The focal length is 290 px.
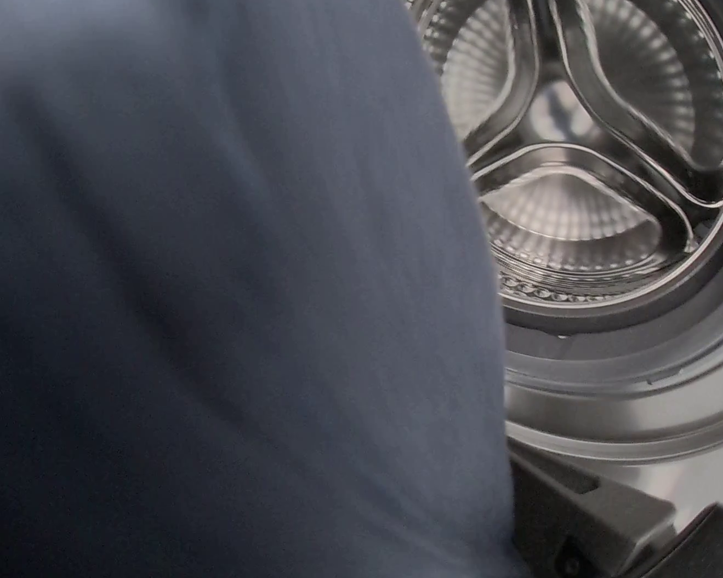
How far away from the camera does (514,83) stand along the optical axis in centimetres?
29.9

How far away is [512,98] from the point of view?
314 mm

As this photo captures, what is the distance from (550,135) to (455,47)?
0.604ft

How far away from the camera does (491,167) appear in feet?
1.317

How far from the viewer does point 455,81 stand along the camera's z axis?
1.199 ft

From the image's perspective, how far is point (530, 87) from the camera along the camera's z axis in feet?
0.946

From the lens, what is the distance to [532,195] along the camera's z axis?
15.27 inches

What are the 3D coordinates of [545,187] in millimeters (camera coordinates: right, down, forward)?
(269, -143, 368)

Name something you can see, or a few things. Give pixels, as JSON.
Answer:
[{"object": "shirt", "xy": [117, 302]}, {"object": "drum", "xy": [601, 137]}]

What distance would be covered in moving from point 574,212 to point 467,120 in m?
0.204

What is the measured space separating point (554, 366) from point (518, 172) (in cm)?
31.5

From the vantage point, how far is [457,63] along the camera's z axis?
0.346 meters

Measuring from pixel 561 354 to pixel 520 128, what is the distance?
0.311m

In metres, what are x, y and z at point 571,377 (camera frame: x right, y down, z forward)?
(0.143, 0.059, 0.167)

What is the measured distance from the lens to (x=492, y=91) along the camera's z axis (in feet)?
1.089
